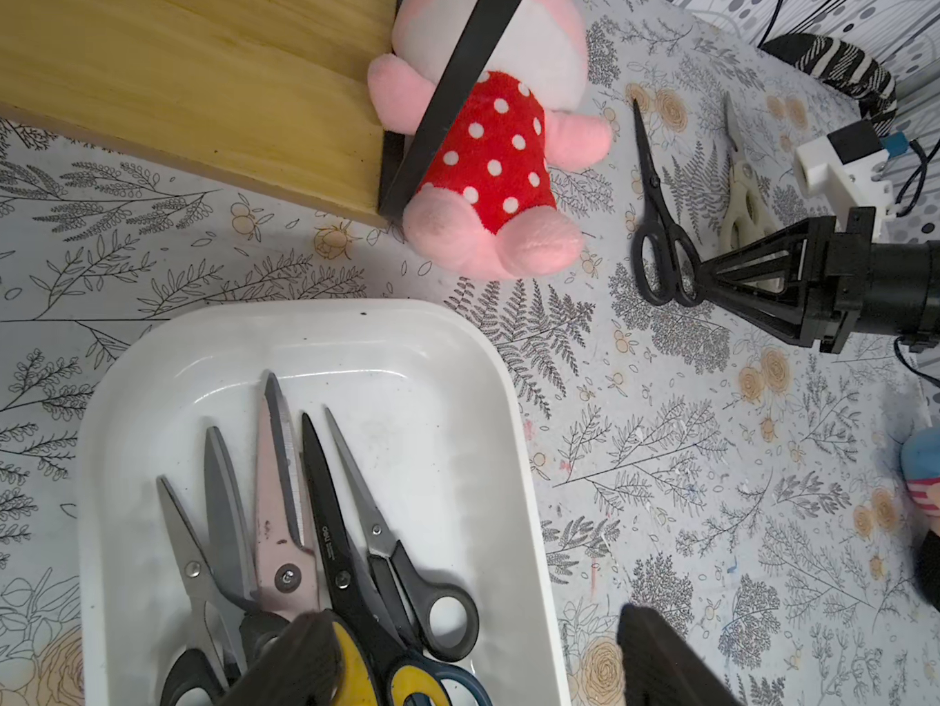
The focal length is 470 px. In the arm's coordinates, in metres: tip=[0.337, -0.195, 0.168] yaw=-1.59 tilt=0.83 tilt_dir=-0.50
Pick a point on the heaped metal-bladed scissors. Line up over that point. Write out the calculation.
Heaped metal-bladed scissors: pixel (300, 544)
Spot straight below the gripper: (332, 548)
Error right in the image ≈ -0.014 m
Error up in the image ≈ 0.002 m
Image right, in the arm's axes = (cos(yaw), sin(yaw)) = (cos(-1.59), sin(-1.59)) = (-0.019, -1.000)
Image up, in the arm's axes = (-sin(yaw), cos(yaw)) = (1.000, -0.019)
Move = error right × image right + error up × image up = -0.014 × (-0.019, -1.000) + 0.002 × (1.000, -0.019) = (0.002, 0.014) m
Target = tip + move = (0.337, -0.195) + (0.002, 0.014) = (0.339, -0.181) m
Distance to move = √(0.002² + 0.014²) = 0.014 m
Lined up before the move (within 0.02 m)? 0.014 < 0.02, so yes
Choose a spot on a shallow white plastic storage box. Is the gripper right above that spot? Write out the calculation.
Shallow white plastic storage box: pixel (514, 450)
Spot straight below the gripper: (332, 548)
Error right in the image ≈ 0.072 m
Error up in the image ≈ 0.041 m
Image right, in the arm's axes = (cos(yaw), sin(yaw)) = (cos(-1.59), sin(-1.59)) = (-0.019, -1.000)
Image up, in the arm's axes = (-sin(yaw), cos(yaw)) = (1.000, -0.019)
Move = error right × image right + error up × image up = 0.072 × (-0.019, -1.000) + 0.041 × (1.000, -0.019) = (0.040, -0.073) m
Target = tip + move = (0.337, -0.195) + (0.040, -0.073) = (0.377, -0.268) m
Distance to move = √(0.040² + (-0.073)²) = 0.083 m
Lined up (within 0.02 m)? 0.083 ≥ 0.02, so no
